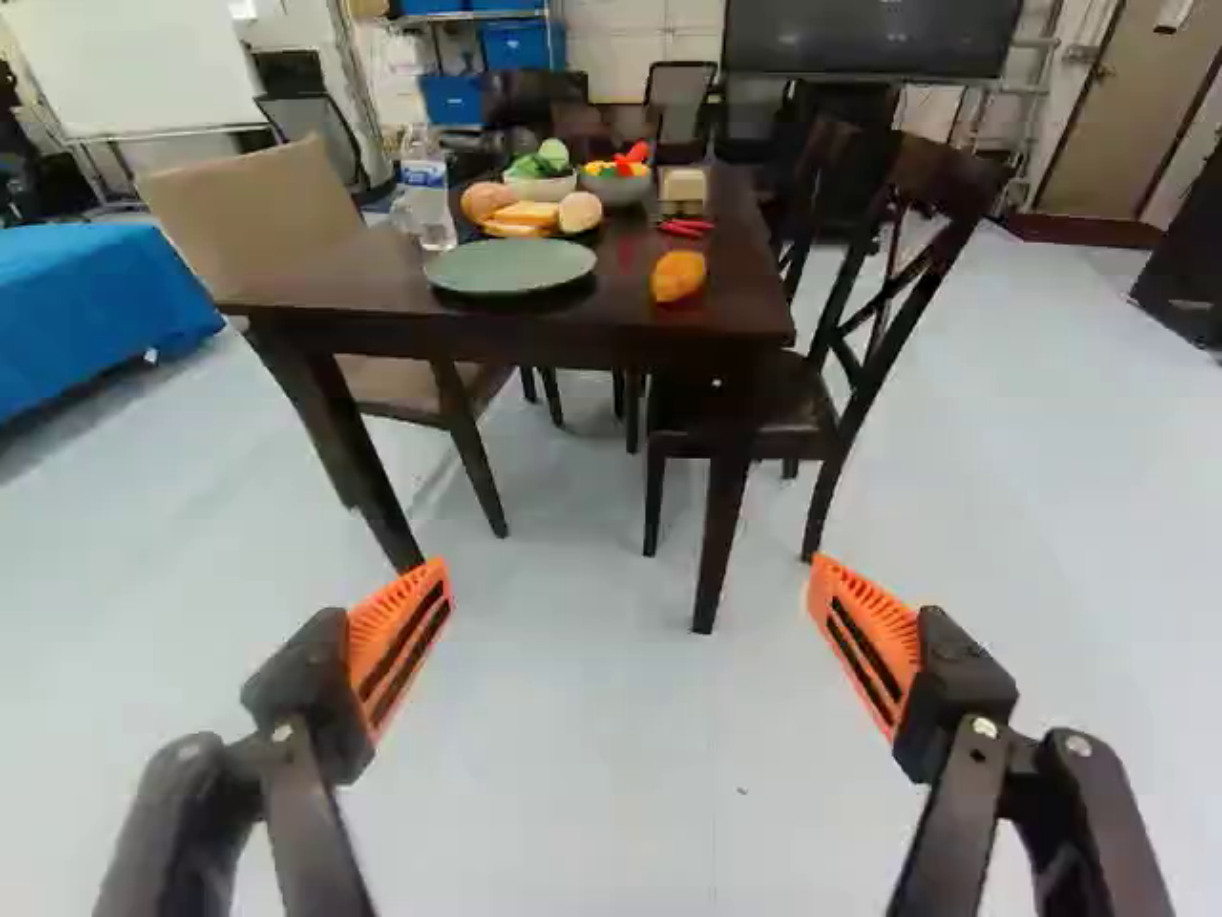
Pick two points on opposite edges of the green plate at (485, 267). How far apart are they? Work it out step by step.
Physical span: about 23.9 cm
Edges: (424, 267), (592, 267)
Span in pixels = 592 - 424 = 168 px
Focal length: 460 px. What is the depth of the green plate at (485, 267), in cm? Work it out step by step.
Depth = focal length * physical span / span in pixels = 460 * 23.9 / 168 = 65.4 cm
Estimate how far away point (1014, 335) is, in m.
2.129
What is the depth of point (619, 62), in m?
3.127
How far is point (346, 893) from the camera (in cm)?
7.7
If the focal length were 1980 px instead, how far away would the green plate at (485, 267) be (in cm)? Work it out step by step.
Depth = focal length * physical span / span in pixels = 1980 * 23.9 / 168 = 281.7 cm
